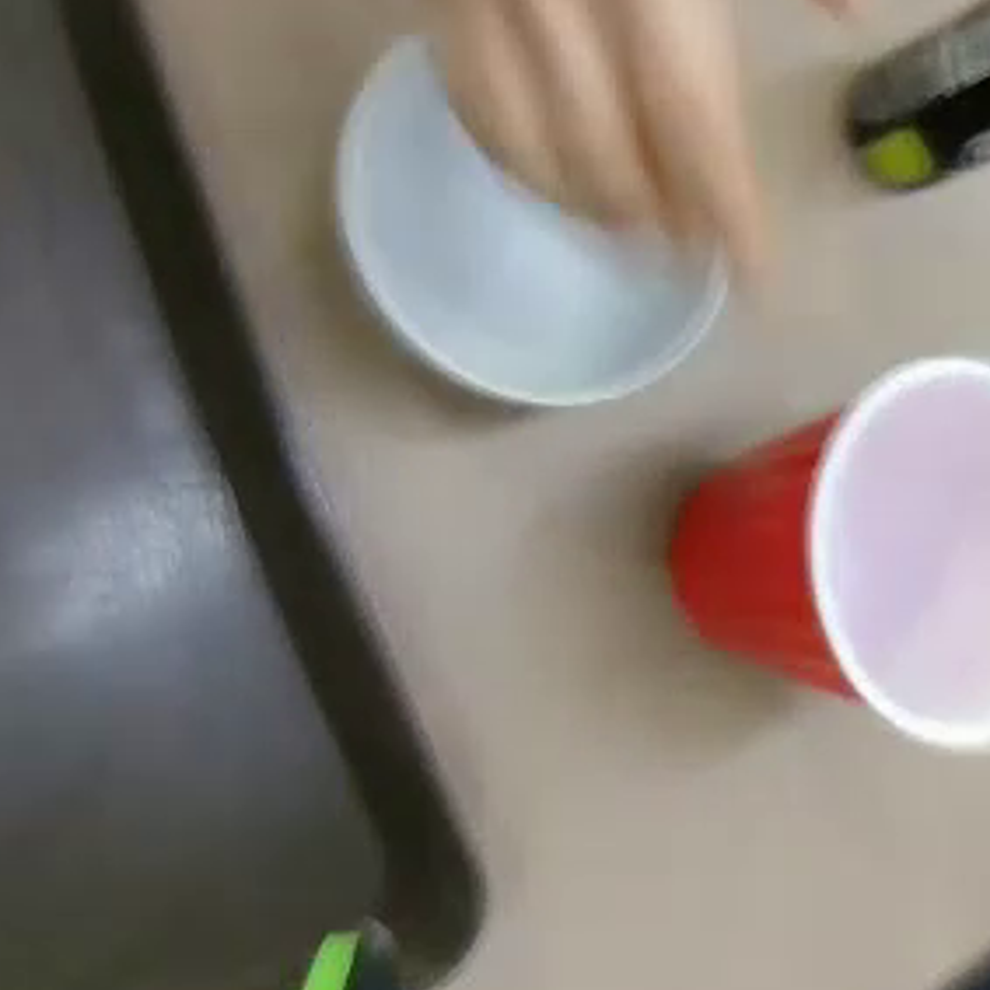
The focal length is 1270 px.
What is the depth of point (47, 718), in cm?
29.8
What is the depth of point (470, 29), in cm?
26.5
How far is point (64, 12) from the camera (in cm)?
31.2
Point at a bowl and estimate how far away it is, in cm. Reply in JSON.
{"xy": [536, 306], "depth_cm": 35.5}
